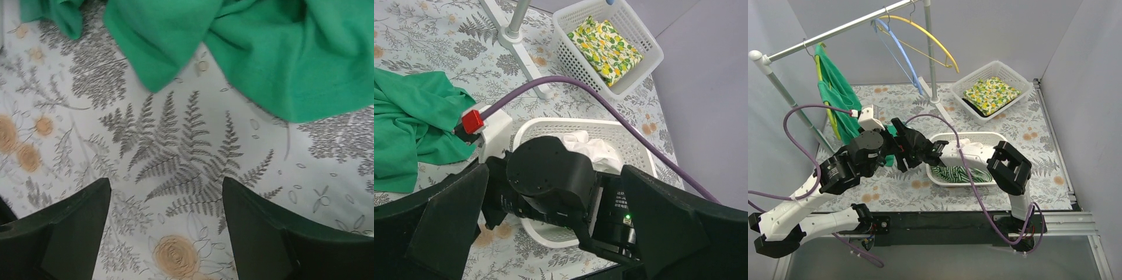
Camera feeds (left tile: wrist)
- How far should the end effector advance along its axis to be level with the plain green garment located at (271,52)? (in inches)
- Estimated 2.7 in.
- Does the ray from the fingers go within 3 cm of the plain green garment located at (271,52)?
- no
